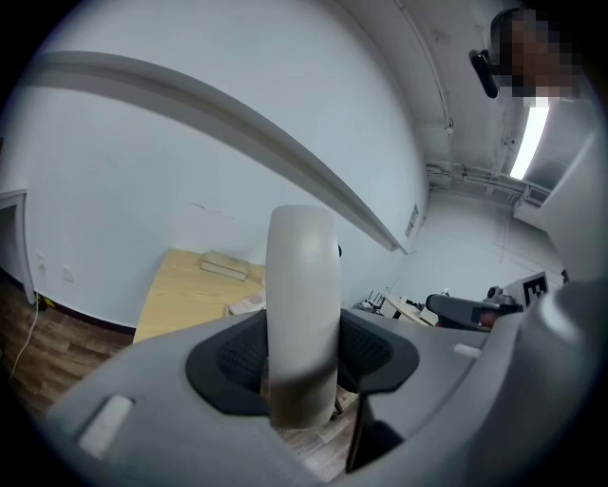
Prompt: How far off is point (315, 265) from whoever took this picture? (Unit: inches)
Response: about 3.3 inches

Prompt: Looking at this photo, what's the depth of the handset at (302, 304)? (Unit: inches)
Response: about 3.0 inches

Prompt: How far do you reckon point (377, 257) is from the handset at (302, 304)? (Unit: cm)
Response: about 235.0 centimetres

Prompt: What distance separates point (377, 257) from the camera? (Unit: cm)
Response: about 211.0 centimetres

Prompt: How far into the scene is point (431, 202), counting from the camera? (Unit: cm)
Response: about 268.3 centimetres

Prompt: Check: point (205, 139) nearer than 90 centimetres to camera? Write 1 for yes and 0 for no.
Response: 1

